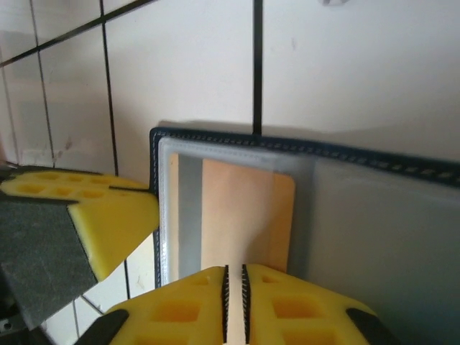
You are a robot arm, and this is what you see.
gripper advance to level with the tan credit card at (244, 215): 0.02 metres
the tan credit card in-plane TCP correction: Right: 0.00 metres; up: 0.01 metres
